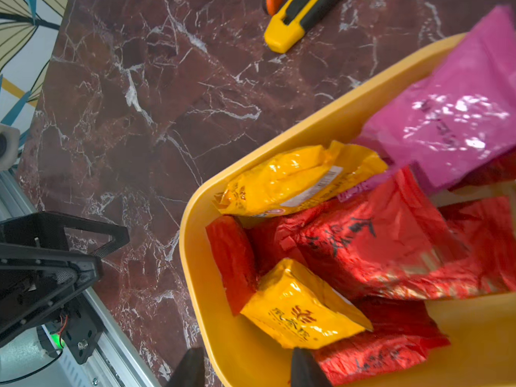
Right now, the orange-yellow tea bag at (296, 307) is 72 millimetres from the gripper tips.
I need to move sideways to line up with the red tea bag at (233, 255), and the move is 9 millimetres left.
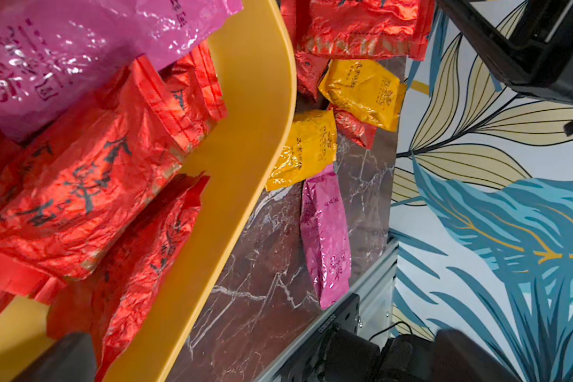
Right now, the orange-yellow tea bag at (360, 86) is 317 millimetres from the gripper tips.
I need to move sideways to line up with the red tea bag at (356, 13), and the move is 64 millimetres right.
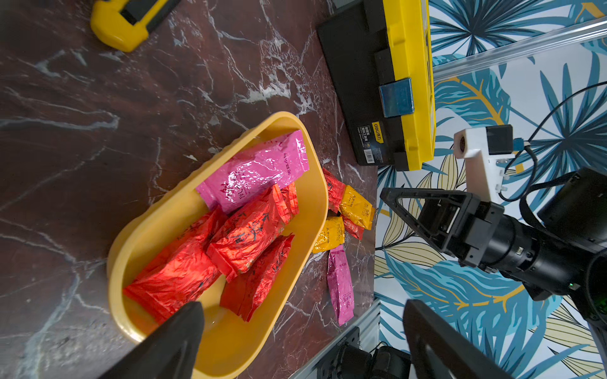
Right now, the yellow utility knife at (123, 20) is 230 millimetres from the gripper tips.
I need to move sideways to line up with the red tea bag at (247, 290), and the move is 59 millimetres left.
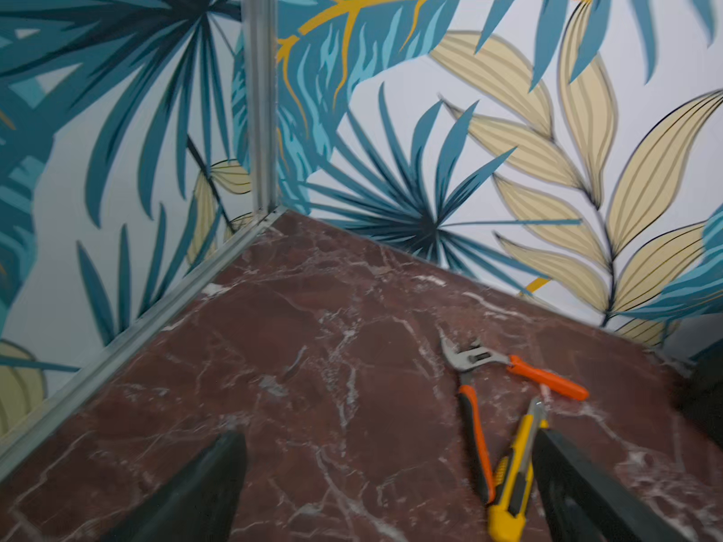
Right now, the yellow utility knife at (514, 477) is 280 millimetres from the gripper tips.
